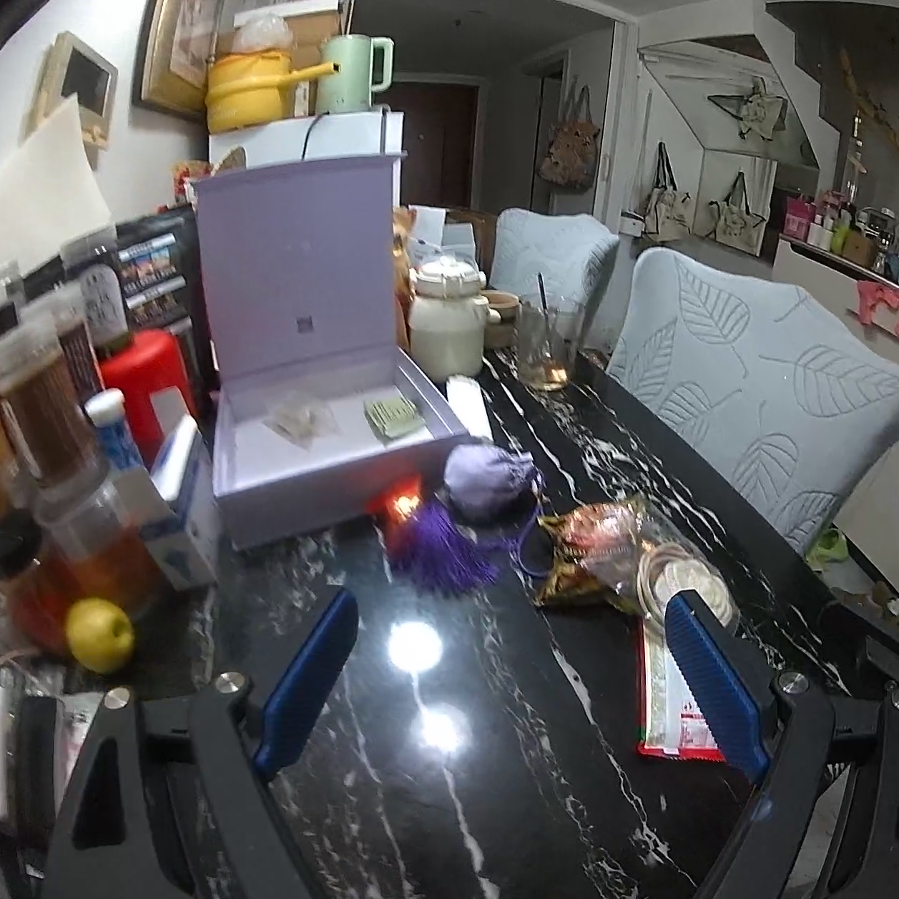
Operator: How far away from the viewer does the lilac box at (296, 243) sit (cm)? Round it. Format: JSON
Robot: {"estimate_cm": 39}
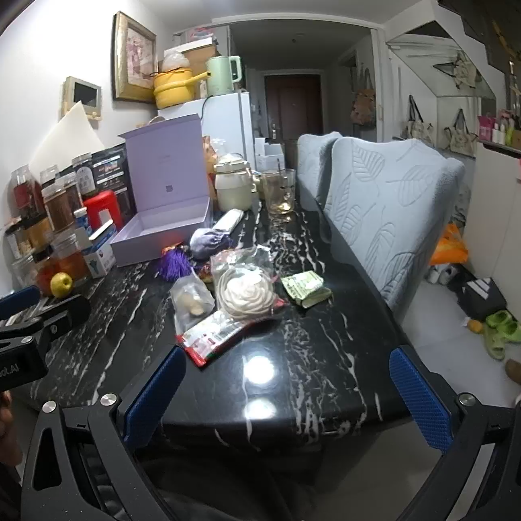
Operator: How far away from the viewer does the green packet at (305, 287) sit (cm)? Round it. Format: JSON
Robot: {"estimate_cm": 33}
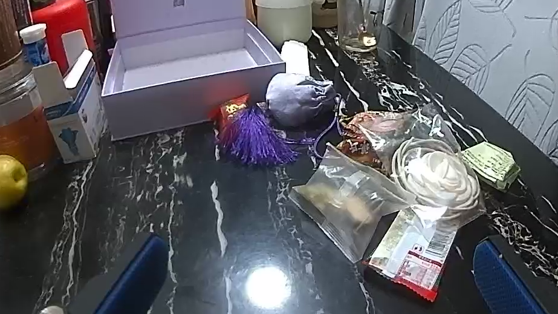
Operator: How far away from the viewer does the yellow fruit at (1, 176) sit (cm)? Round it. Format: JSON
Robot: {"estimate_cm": 26}
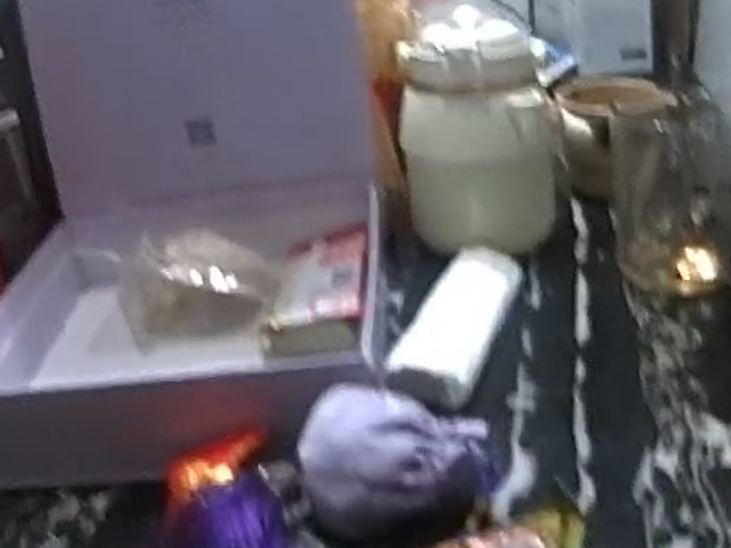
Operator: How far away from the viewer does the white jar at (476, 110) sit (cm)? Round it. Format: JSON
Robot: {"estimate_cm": 48}
